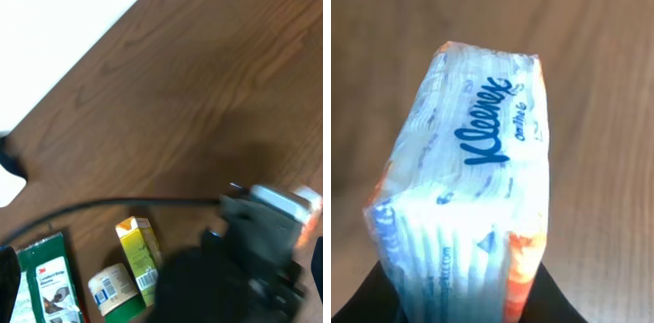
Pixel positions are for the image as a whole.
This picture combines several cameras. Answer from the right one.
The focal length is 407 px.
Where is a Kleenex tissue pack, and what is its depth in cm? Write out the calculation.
Position in the image: (467, 177)
Endpoints: (378, 183), (548, 183)
Size in pixels = 548 − 378 = 170 px
Real size ≈ 2.7 cm
Depth = focal length × real size / size in pixels = 407 × 2.7 / 170 = 6.5 cm
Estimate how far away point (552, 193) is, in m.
0.231
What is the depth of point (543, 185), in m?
0.064
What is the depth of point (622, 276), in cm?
22.3
